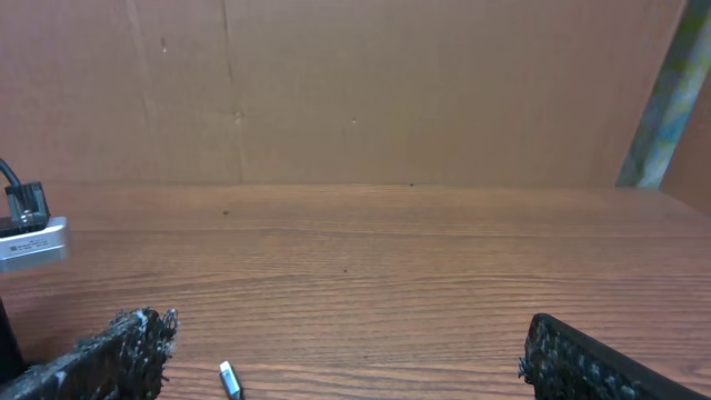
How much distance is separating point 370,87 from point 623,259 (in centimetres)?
41.8

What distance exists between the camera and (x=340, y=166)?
62.9 cm

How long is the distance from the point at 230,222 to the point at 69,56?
0.370 metres

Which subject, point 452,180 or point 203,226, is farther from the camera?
point 452,180

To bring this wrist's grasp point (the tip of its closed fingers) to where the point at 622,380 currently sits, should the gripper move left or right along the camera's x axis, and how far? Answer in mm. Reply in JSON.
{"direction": "right", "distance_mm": 48}

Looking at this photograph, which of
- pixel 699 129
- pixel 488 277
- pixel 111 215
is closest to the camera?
pixel 488 277

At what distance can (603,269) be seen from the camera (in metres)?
0.421

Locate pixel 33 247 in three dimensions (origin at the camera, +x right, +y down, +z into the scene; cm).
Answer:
(-21.5, 3.3, 24.1)

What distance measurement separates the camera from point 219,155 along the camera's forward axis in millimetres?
620

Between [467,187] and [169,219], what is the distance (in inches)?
18.93

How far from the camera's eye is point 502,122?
598 mm

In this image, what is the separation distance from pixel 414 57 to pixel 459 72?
7.5 centimetres

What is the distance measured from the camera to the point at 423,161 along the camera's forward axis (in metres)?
0.626

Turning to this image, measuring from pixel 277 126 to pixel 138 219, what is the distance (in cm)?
25.2

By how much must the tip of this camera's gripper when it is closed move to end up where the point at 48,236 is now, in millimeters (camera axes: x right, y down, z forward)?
(-209, -9, 150)

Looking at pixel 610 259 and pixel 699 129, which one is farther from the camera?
pixel 699 129

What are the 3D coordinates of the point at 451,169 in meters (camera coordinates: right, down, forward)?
(0.174, -0.051, 0.631)

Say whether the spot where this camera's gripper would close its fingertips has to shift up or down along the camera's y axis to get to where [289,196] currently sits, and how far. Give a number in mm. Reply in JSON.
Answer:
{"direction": "up", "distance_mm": 38}

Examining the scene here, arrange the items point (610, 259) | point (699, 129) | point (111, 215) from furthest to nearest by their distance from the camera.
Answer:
point (699, 129), point (111, 215), point (610, 259)

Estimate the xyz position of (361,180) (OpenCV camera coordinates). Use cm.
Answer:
(1.6, -3.1, 64.0)

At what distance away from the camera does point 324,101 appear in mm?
584

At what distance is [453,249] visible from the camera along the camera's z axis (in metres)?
0.457

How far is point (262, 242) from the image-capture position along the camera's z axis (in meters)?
0.467

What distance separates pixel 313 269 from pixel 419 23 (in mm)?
390

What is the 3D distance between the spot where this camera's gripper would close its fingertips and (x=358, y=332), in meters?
0.254

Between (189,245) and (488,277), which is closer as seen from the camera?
(488,277)

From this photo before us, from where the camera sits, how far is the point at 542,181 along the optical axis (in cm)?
64.2
